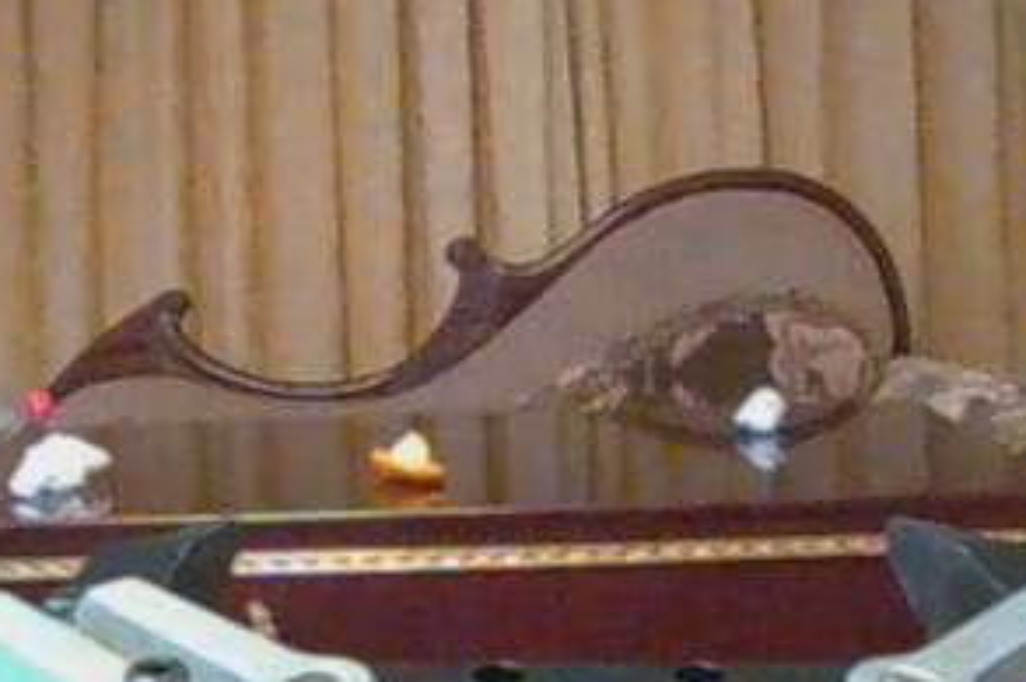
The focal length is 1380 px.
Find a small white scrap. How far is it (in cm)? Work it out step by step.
Location: (61, 463)
Endpoints: (15, 471), (105, 455)
Apparent size = √((105 - 15)² + (471 - 455)²) = 91 px
Physical size ≈ 7.1 cm
Distance from the camera = focal length × physical size / apparent size = 1380 × 7.1 / 91 = 107.7 cm
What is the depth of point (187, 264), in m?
3.127
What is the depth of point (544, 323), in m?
2.561
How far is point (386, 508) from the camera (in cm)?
98.6
